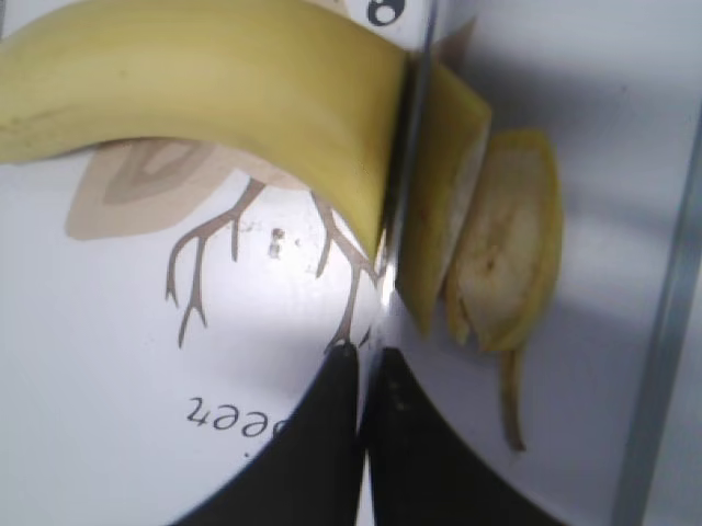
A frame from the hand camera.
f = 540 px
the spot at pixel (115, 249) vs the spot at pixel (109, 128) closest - the spot at pixel (109, 128)
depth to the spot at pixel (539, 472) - 0.155 metres
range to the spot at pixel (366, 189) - 0.126 metres
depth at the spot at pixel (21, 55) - 0.131 metres
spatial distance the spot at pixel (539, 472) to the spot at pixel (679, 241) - 0.075 metres
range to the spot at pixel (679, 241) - 0.147 metres
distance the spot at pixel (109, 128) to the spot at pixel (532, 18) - 0.117 metres
